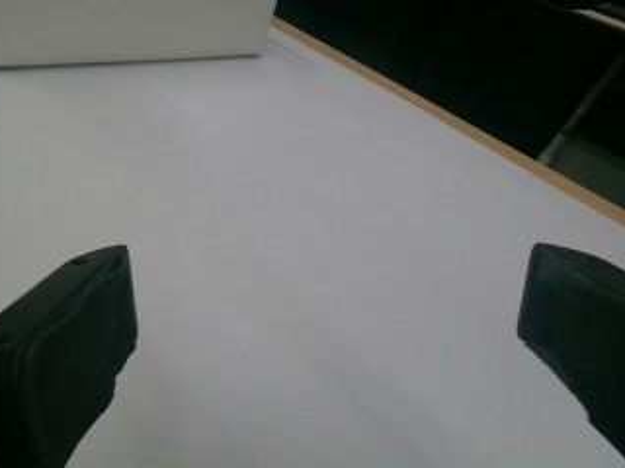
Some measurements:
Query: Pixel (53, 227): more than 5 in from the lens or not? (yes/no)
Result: Yes.
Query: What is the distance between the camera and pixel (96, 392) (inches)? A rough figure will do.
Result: ~3 in.
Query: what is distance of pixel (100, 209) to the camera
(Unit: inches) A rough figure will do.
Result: ~8 in.
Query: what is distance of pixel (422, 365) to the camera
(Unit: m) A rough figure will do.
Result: ~0.20 m.
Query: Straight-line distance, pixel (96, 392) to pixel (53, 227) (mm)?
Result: ~151 mm.
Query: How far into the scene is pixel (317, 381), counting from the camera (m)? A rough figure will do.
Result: ~0.17 m.
